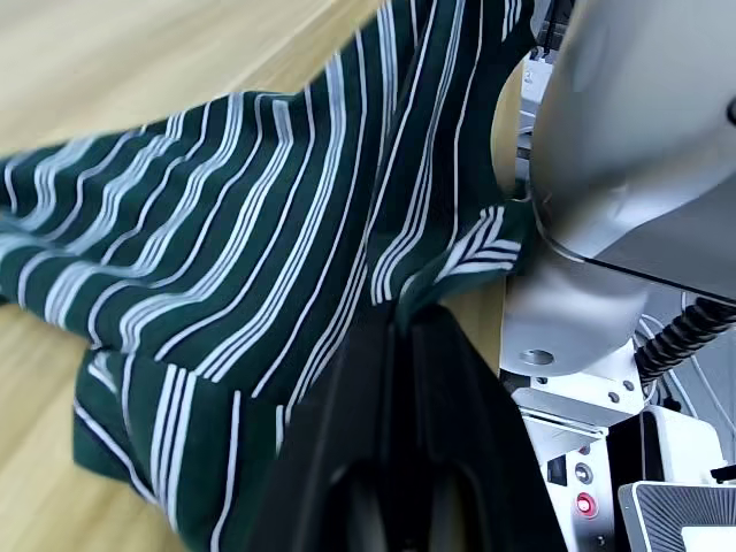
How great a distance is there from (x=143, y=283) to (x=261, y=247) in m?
0.057

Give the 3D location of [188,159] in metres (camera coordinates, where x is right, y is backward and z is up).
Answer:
(-0.117, -0.219, 0.085)

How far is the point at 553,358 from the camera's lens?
0.274 m

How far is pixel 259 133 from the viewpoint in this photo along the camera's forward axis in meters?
0.234

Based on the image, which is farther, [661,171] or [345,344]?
[661,171]

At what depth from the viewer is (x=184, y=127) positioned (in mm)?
233

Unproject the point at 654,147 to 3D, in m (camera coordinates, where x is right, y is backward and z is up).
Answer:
(0.095, -0.118, 0.050)

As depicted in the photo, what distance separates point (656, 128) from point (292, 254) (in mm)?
155

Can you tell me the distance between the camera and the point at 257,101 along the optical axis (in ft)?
0.774

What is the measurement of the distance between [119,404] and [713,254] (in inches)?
9.69

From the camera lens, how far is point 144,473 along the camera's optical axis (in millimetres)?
138

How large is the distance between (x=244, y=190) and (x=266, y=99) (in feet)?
0.260

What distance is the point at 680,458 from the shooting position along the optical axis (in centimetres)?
58.5

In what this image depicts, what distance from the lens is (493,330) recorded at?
0.200 meters

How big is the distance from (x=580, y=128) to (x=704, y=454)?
0.745 meters

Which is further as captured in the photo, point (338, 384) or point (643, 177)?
point (643, 177)

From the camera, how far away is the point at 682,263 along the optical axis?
0.148m

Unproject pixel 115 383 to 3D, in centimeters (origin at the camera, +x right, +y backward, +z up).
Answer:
(-10.4, -14.0, -3.6)

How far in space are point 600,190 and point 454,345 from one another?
112 mm

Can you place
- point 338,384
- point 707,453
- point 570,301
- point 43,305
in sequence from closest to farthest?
point 338,384
point 43,305
point 570,301
point 707,453

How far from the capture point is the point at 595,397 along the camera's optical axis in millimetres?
322

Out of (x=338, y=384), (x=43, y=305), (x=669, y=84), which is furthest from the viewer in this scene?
(x=43, y=305)

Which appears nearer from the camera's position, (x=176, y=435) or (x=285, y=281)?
(x=176, y=435)
